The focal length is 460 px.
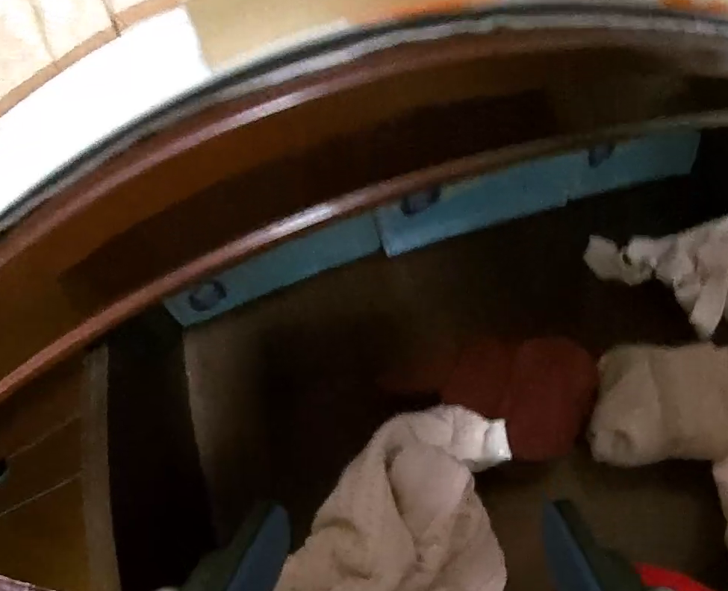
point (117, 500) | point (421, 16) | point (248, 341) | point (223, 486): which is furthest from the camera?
point (248, 341)

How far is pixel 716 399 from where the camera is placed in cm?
16.0

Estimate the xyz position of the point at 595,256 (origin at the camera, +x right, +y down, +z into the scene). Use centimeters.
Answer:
(13.6, -2.9, 24.9)

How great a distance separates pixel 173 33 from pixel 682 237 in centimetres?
27.2

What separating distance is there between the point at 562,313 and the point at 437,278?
0.074 meters

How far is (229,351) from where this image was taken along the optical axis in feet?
0.848

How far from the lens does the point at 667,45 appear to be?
0.347 ft

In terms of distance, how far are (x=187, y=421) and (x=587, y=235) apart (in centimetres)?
26.1

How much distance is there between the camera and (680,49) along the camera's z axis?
0.347ft

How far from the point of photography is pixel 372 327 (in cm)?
24.6

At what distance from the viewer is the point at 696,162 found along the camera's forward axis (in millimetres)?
274

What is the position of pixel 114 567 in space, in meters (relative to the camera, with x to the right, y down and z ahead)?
(-0.088, 0.085, 0.117)

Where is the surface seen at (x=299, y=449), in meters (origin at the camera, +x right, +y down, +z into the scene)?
(-0.031, 0.071, 0.204)

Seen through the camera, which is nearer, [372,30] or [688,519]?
[372,30]

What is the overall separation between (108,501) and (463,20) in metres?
0.190

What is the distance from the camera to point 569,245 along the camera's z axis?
26.1 centimetres

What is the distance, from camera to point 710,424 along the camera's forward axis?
0.154m

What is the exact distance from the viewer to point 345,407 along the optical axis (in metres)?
0.214

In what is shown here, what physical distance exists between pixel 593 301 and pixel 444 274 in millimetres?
86

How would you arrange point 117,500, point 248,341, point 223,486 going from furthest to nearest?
point 248,341 > point 223,486 > point 117,500

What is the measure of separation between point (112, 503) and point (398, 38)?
0.568 ft

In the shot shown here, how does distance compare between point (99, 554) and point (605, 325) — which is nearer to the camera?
point (99, 554)

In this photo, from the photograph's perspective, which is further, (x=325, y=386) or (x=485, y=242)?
(x=485, y=242)
